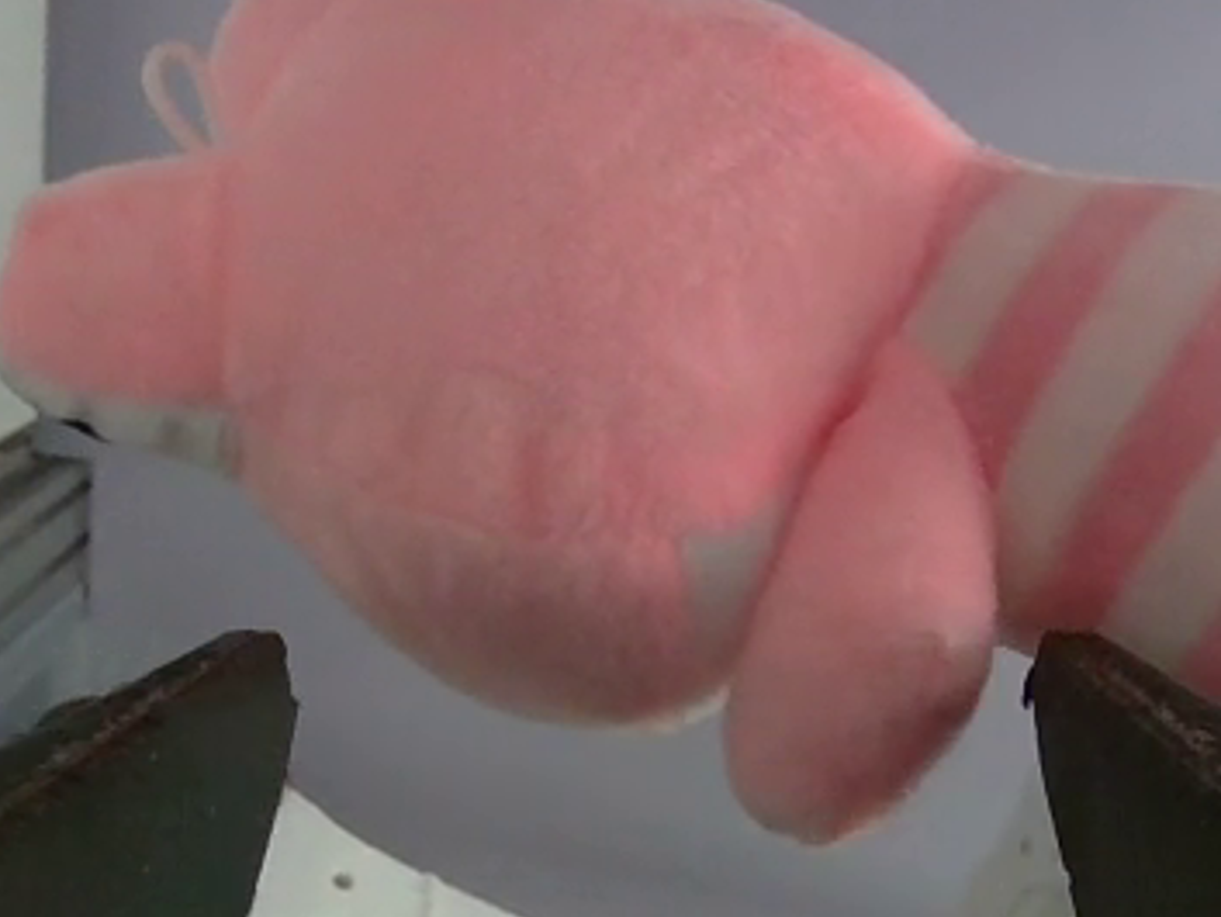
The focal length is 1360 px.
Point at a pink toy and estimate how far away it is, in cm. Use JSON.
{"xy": [658, 368], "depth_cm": 14.1}
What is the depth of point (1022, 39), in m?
0.653
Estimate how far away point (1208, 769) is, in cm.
10.0
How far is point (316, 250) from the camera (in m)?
0.149
